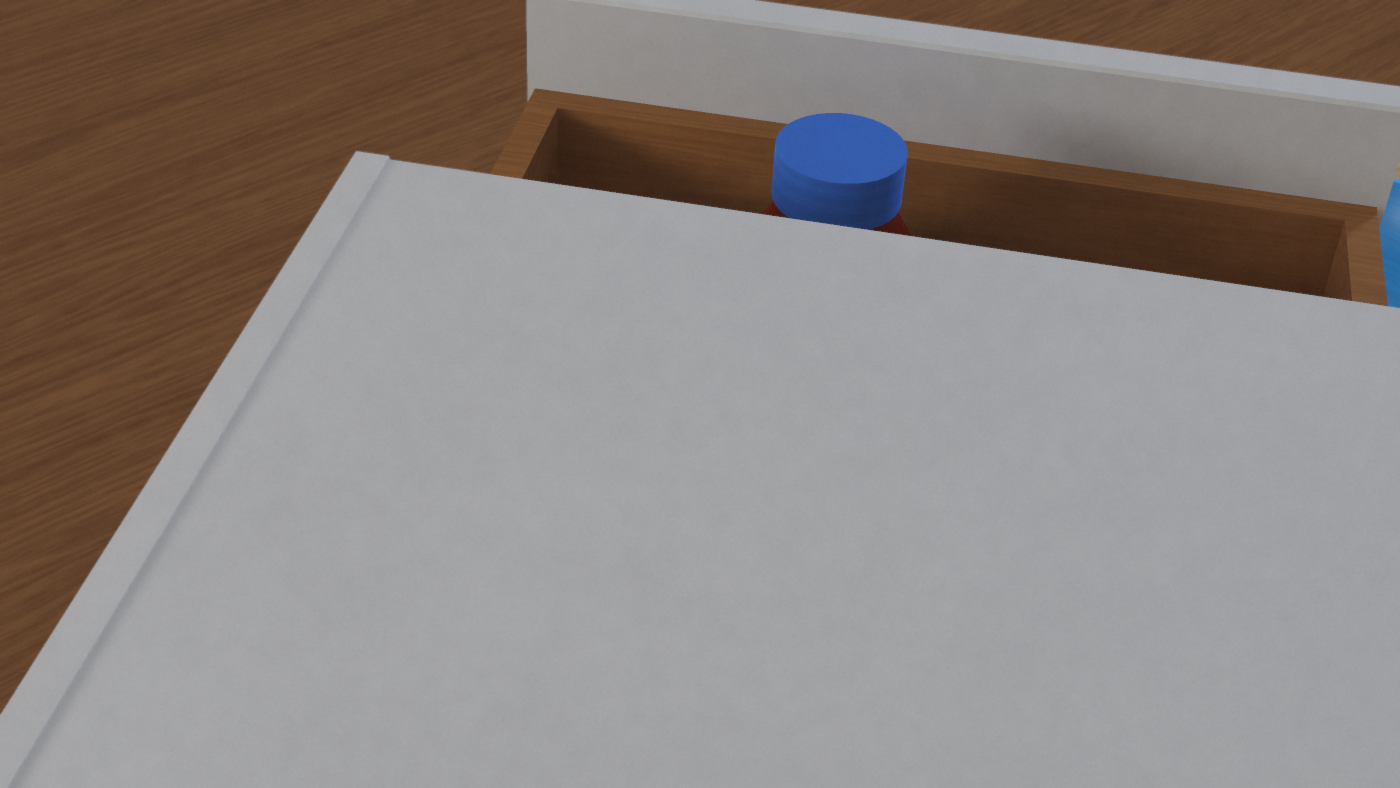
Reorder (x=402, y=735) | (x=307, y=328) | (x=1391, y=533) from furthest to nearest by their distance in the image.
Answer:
(x=307, y=328), (x=1391, y=533), (x=402, y=735)

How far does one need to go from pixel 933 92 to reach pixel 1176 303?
0.402 feet

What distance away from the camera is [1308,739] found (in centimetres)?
31.0

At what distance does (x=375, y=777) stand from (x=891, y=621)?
0.281 ft

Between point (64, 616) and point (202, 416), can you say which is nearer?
point (64, 616)

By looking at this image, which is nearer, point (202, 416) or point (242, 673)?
point (242, 673)

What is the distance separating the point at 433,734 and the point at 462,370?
0.288ft

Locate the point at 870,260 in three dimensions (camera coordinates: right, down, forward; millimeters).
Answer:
(34, -27, 405)

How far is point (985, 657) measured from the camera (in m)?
0.321

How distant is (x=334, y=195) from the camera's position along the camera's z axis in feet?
1.357

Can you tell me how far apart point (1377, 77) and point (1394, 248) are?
2.089m

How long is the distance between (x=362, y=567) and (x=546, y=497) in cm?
3.4

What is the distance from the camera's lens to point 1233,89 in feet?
1.588

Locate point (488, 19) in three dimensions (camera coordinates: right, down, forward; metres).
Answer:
(-0.302, -0.535, 2.903)

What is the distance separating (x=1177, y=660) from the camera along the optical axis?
0.322 meters

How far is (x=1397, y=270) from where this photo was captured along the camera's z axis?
3.049 ft

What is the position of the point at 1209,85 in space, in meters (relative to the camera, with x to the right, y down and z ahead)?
(0.122, -0.074, 0.485)

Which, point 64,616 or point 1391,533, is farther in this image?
point 1391,533

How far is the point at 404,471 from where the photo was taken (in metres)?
0.349

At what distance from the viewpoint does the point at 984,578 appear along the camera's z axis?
33.5 cm

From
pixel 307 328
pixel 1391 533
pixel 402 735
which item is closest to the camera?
pixel 402 735

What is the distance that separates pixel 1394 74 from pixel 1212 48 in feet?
0.840

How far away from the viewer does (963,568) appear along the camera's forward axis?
0.336 metres
